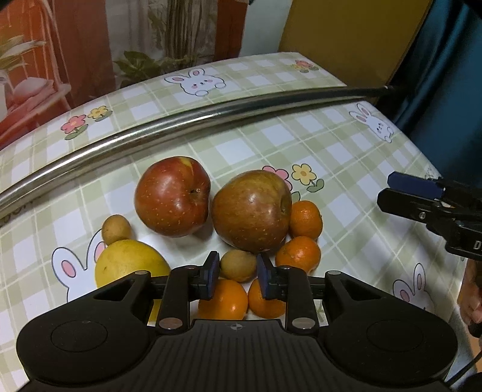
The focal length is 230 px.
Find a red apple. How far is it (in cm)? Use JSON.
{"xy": [171, 196], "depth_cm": 14.8}
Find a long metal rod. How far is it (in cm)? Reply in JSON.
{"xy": [87, 158], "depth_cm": 18.4}
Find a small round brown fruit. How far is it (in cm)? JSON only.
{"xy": [116, 228], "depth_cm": 15.6}
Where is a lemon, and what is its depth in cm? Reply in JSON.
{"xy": [126, 256], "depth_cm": 12.1}
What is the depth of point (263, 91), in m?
0.324
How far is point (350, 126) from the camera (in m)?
0.319
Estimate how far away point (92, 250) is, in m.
0.163
